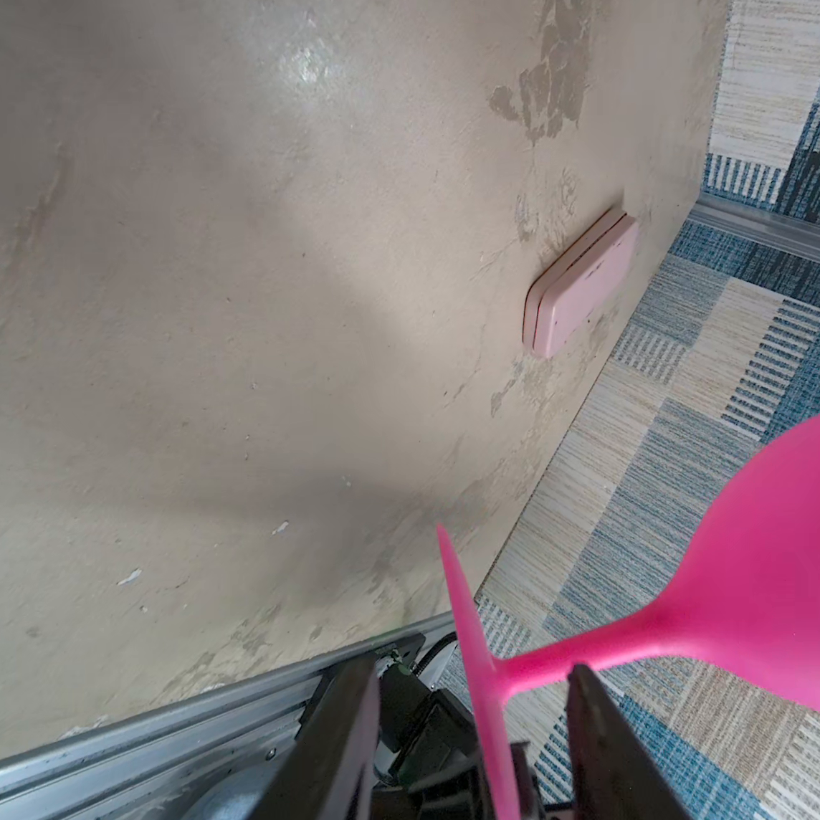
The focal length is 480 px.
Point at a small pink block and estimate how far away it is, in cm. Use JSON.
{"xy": [585, 276], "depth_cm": 41.8}
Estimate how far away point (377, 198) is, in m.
0.230
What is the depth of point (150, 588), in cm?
22.3
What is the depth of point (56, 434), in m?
0.162
